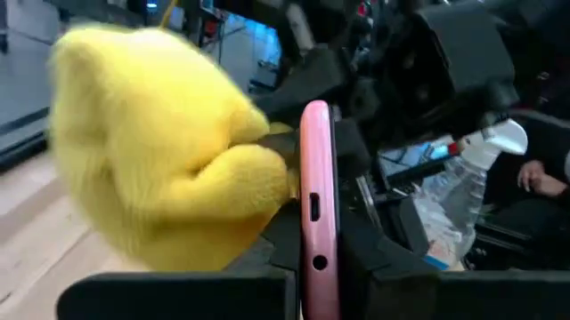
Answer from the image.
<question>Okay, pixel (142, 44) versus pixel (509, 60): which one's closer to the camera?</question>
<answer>pixel (142, 44)</answer>
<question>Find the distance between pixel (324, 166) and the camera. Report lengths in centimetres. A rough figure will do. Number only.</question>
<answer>9</answer>
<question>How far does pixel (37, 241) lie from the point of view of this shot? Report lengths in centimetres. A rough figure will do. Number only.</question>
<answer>32</answer>
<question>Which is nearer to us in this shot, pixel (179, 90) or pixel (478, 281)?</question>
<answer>pixel (478, 281)</answer>
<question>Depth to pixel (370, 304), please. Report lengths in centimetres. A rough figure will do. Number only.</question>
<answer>6</answer>
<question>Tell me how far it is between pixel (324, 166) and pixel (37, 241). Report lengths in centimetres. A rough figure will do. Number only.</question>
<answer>38</answer>
